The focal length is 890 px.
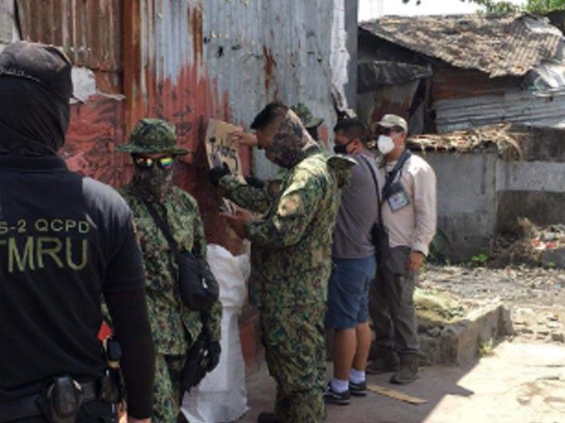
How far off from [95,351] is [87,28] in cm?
249

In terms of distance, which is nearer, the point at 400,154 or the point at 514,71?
the point at 400,154

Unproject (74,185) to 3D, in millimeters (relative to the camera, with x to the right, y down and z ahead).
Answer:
(-576, -73, 2454)

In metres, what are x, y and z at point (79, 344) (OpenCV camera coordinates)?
(-0.57, 0.37, 2.47)

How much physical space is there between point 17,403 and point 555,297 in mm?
10183

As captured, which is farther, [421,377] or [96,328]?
[421,377]

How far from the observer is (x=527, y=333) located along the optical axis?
9076mm

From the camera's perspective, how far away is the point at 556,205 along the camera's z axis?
1481 centimetres

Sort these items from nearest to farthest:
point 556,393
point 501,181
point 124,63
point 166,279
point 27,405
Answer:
point 27,405 < point 166,279 < point 124,63 < point 556,393 < point 501,181

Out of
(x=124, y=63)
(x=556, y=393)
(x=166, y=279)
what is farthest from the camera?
(x=556, y=393)

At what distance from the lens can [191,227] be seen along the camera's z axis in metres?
4.39

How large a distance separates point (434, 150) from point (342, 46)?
6.31 m

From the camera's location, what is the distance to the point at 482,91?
1674 cm

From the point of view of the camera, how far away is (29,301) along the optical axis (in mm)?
2368

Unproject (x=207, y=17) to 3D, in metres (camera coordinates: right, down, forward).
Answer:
(-0.50, -1.29, 5.87)

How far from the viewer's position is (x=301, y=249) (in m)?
5.25

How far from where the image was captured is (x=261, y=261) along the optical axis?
17.5 ft

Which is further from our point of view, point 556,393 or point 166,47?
point 556,393

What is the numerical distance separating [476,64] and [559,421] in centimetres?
1124

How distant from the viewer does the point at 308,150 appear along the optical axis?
5.31m

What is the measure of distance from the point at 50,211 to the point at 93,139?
2290mm

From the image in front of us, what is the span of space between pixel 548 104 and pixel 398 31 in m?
3.56

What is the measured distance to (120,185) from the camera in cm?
488
